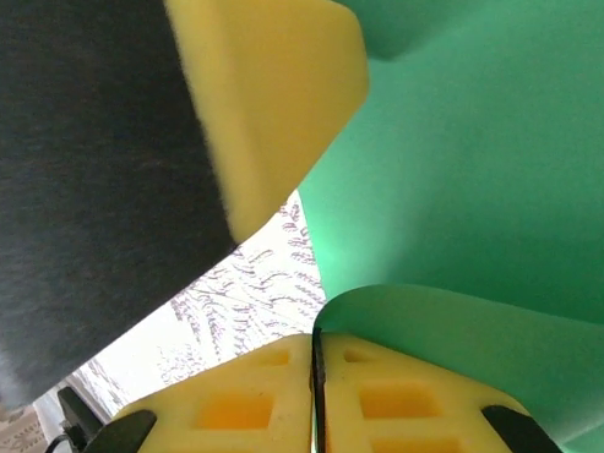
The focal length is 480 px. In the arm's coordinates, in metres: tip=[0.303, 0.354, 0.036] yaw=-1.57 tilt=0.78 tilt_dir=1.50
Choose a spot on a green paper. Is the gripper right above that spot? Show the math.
Green paper: at (516, 165)
Going straight down, the gripper lands at: (387, 298)
Offset right in the image: about 0.024 m
Offset up in the image: about 0.039 m
Image right, in the arm's axes = (cos(yaw), sin(yaw)) = (cos(-1.57), sin(-1.57)) = (0.001, -1.000)
Image up, in the arm's axes = (-sin(yaw), cos(yaw)) = (1.000, 0.001)
Move = offset right * image right + offset up * image up = 0.024 * (0.001, -1.000) + 0.039 * (1.000, 0.001) = (0.039, -0.024) m
Goal = tip + move = (0.303, 0.354) + (0.039, -0.024) = (0.342, 0.330) m
Length of the move = sqrt(0.039^2 + (-0.024)^2) = 0.046 m
Lined up (within 0.02 m)? 0.046 >= 0.02, so no
